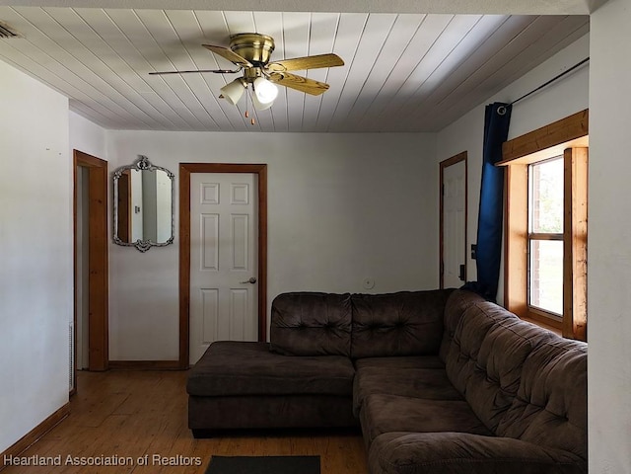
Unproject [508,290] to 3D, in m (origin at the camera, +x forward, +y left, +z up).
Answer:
(3.43, -1.25, -0.35)

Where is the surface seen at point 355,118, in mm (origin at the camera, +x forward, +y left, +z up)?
(4527, -342, 1009)

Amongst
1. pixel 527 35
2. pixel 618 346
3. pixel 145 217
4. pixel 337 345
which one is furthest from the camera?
pixel 145 217

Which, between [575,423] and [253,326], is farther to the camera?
[253,326]

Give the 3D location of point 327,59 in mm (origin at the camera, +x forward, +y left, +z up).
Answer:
(2395, -56, 802)

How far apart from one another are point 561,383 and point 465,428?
684mm

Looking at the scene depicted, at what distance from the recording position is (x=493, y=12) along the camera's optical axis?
1.42m

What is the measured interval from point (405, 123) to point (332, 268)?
1539 millimetres

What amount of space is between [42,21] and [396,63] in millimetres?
1793

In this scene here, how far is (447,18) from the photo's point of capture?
233 centimetres

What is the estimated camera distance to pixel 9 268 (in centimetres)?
306

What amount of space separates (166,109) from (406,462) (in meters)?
3.24

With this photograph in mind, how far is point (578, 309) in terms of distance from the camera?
8.86 ft

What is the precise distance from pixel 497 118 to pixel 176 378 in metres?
3.50

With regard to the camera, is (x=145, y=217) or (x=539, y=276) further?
(x=145, y=217)

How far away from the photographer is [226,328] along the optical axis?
5211 mm

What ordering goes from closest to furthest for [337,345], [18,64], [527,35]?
1. [527,35]
2. [18,64]
3. [337,345]

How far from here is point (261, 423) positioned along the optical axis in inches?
137

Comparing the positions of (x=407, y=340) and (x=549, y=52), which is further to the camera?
(x=407, y=340)

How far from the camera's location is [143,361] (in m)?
5.12

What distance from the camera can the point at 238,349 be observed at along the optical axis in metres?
4.01

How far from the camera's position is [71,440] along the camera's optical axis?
3.45 meters

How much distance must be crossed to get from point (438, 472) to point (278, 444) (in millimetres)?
1792
